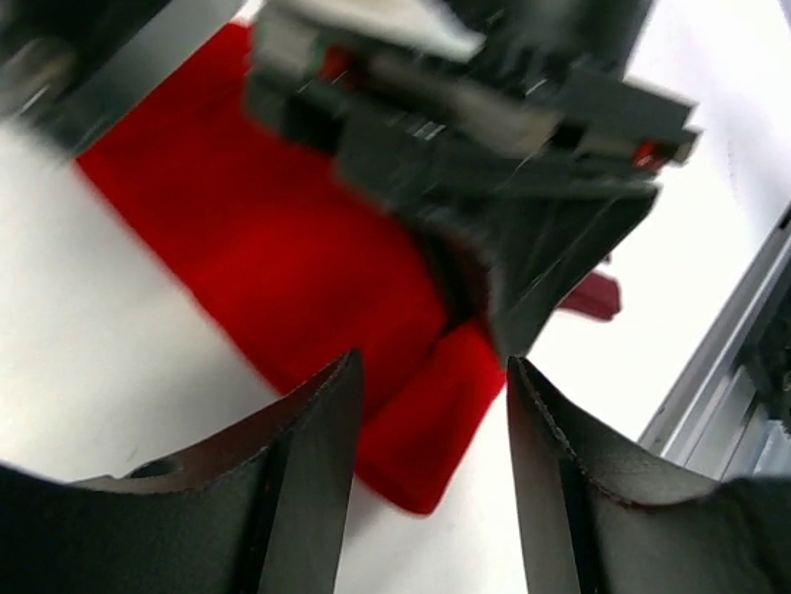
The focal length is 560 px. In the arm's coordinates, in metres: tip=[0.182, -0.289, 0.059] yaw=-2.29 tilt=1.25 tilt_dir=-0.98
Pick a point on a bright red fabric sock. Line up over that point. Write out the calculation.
Bright red fabric sock: at (306, 275)
Going straight down, the gripper lands at: (345, 385)
Gap right in the picture ≈ -0.018 m
Gap up in the picture ≈ 0.033 m
Picture right, in the arm's axes = (cos(yaw), sin(yaw)) = (cos(-2.29), sin(-2.29)) = (-0.659, -0.752)
Picture up, in the arm's axes = (-sin(yaw), cos(yaw)) = (0.752, -0.659)
Move = gap right * picture right + gap up * picture up = -0.018 * (-0.659, -0.752) + 0.033 * (0.752, -0.659) = (0.037, -0.008) m
New position = tip + move = (0.182, -0.289) + (0.037, -0.008) = (0.219, -0.297) m
Distance to move = sqrt(0.037^2 + (-0.008)^2) = 0.038 m
Lined up already (within 0.02 m)? 0.038 >= 0.02, so no
